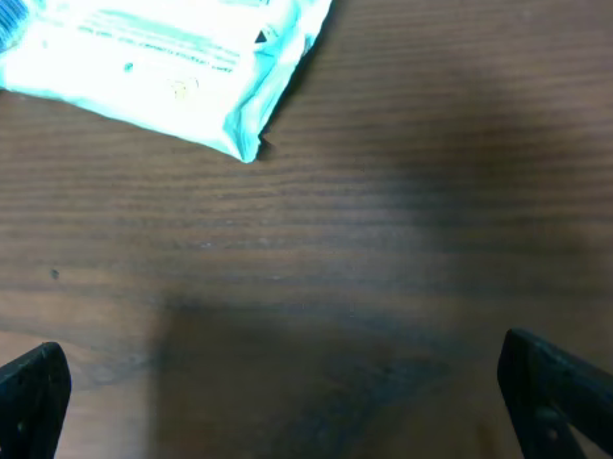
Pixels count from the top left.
<question>How far do I need to slide sideways to line up with the bag at (170, 57)? (Unit: cm)</question>
<answer>Probably 3.5 cm to the left.</answer>
<question>How far away along the pointing direction is the bag at (170, 57) from the gripper fingertips? (Unit: cm)</question>
<answer>Estimated 7.6 cm.</answer>
<question>What's the vertical misalignment between the gripper heading and the bag at (170, 57), seen in the wrist cam? (Unit: cm)</question>
<answer>Estimate: 6.2 cm up.</answer>
